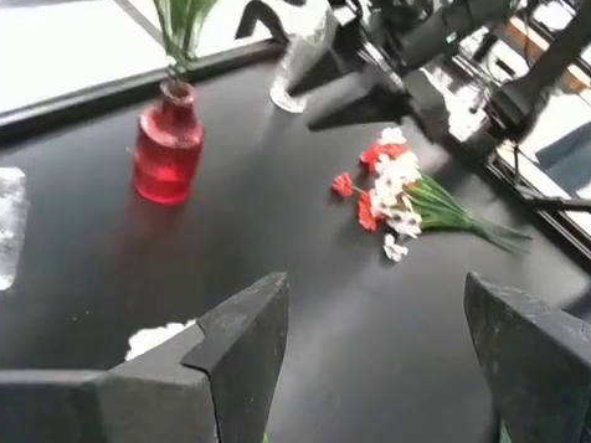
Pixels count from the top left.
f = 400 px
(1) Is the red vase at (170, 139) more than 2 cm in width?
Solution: yes
